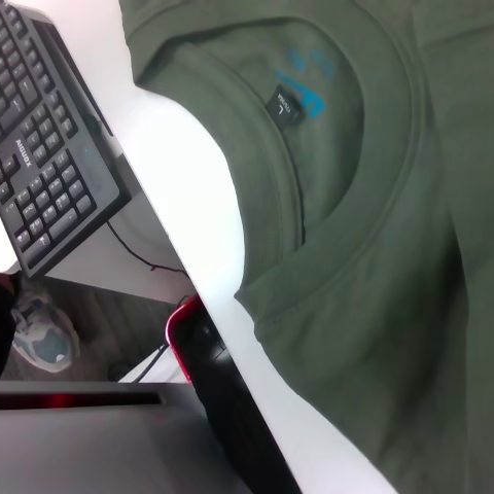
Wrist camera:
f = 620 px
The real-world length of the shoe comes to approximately 143 millimeters.
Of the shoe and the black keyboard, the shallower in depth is the black keyboard.
